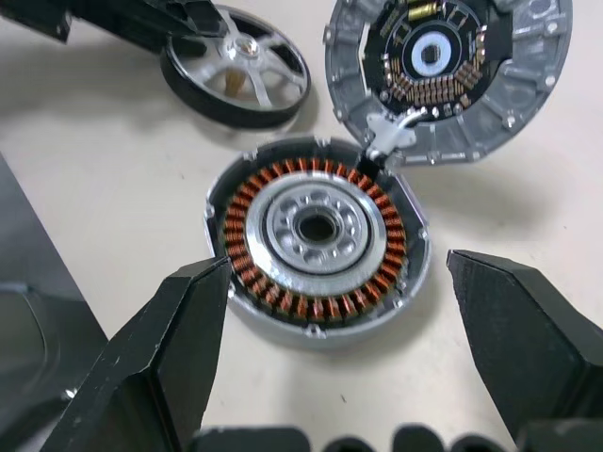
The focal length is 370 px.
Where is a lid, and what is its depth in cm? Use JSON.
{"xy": [451, 70], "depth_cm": 14.8}
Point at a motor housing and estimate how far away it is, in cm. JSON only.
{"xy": [317, 235], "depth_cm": 15.7}
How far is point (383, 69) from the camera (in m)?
0.160
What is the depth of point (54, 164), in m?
0.184
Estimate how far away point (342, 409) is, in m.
0.143
